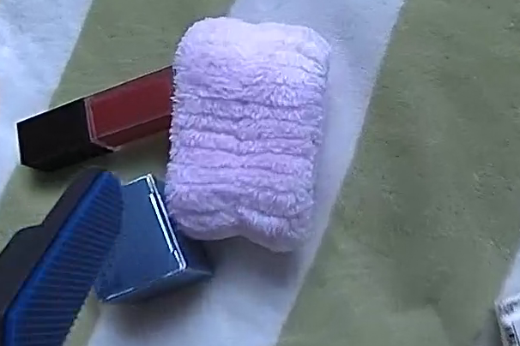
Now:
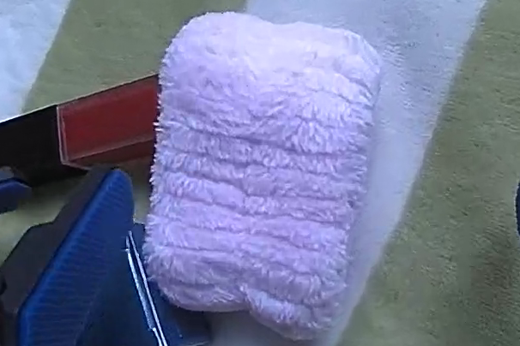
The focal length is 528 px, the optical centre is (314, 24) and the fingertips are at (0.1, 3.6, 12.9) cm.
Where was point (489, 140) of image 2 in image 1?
[411, 100]
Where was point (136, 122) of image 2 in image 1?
[154, 103]
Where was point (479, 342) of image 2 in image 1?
[420, 257]
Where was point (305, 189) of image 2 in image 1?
[281, 132]
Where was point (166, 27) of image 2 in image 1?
[168, 33]
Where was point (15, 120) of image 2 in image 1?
[46, 113]
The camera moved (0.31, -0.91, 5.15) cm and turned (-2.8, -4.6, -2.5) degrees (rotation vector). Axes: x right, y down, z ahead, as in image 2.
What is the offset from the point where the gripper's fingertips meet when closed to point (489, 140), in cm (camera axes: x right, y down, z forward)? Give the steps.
Match in image 1: (411, 100)
Lens distortion: large, but it mostly cancels out here
Corrected for the turn = (411, 100) rotated by (2.8, 4.6, 2.5) degrees = (452, 80)
Shift in y = 80 - 140 = -60 px
Pixels from centre = 80 - 24 = 56 px
Depth = (focal length * move down - pixels from centre * move ahead) / shift = (528 * (-0.91) - 56 * 5.15) / (-60) = (-480.48 - 288.4) / (-60) = -768.88 / (-60) = 12.8 cm
Right of the camera ≈ 4.5 cm
Down from the camera ≈ 3.0 cm
From the fingertips = (right, down, depth) - fingertips = (4.5, 3.0, 12.8) - (0.1, 3.6, 12.9) = (4.4, -0.6, -0.1) cm
Is that point where the fingertips would close? maybe
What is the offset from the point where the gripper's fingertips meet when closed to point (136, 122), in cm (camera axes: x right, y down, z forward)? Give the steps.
Match in image 1: (154, 103)
Lens distortion: large, but it mostly cancels out here
Corrected for the turn = (154, 103) rotated by (2.8, 4.6, 2.5) degrees = (197, 69)
Shift in x = 197 - 136 = 61 px
Pixels from centre = 197 - 314 = -117 px
Depth = (focal length * move right - pixels from centre * move ahead) / shift = (528 * 0.31 - (-117) * 5.15) / 61 = (163.68 - (-602.55)) / 61 = 766.23 / 61 = 12.6 cm
Right of the camera ≈ -4.5 cm
Down from the camera ≈ 2.5 cm
From the fingertips = (right, down, depth) - fingertips = (-4.5, 2.5, 12.6) - (0.1, 3.6, 12.9) = (-4.6, -1.1, -0.3) cm
Is that point where the fingertips would close? maybe
